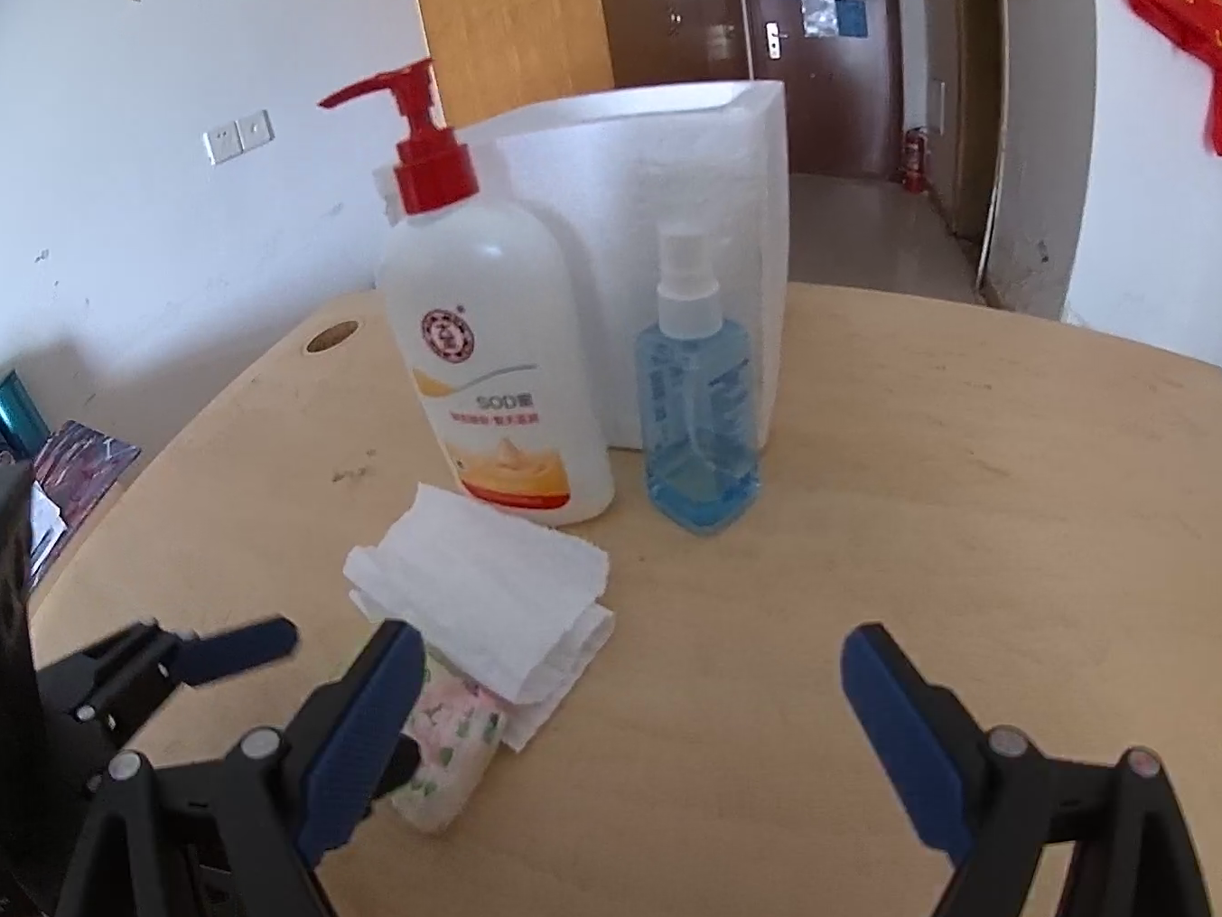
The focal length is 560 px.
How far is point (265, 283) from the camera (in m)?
1.027
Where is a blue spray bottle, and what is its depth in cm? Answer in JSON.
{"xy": [693, 361], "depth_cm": 18.8}
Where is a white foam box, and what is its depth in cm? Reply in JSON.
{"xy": [608, 165], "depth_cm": 17.8}
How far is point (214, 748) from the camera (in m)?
0.175
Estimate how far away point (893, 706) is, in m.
0.085
